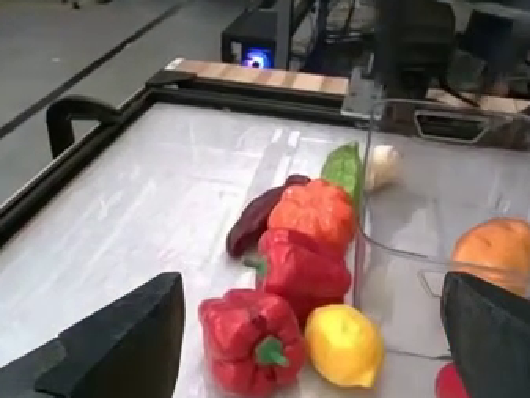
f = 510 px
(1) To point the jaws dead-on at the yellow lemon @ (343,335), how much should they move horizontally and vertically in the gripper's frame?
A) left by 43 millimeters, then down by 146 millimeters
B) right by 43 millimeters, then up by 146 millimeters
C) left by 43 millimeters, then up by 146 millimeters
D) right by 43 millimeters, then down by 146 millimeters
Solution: D) right by 43 millimeters, then down by 146 millimeters
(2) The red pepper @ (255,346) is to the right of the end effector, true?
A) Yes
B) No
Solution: B) No
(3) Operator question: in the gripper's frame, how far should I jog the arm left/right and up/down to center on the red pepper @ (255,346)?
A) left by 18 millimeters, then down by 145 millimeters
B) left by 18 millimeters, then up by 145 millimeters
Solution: A) left by 18 millimeters, then down by 145 millimeters
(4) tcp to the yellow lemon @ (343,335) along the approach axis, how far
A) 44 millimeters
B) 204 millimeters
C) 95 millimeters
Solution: B) 204 millimeters
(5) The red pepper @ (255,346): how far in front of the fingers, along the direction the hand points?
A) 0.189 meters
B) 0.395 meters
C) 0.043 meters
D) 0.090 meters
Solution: A) 0.189 meters
